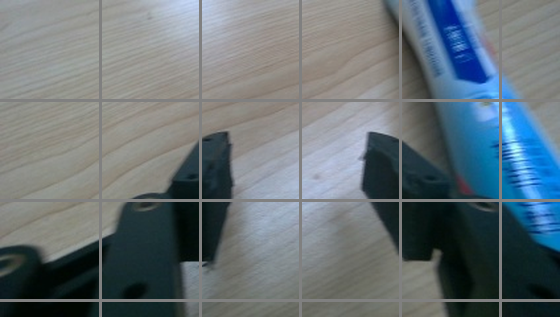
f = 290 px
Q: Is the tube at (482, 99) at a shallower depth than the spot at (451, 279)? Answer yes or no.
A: no
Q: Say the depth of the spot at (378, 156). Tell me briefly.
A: Around 93 mm.
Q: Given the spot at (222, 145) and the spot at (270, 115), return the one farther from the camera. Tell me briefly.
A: The spot at (270, 115) is the more distant one.
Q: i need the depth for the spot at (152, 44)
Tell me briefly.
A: Maybe 162 mm.
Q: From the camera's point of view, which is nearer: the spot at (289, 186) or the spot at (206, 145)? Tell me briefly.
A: The nearer one is the spot at (206, 145).
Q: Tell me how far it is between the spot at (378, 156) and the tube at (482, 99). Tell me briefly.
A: 50 mm
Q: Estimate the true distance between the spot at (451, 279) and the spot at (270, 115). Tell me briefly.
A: My estimate is 103 mm.
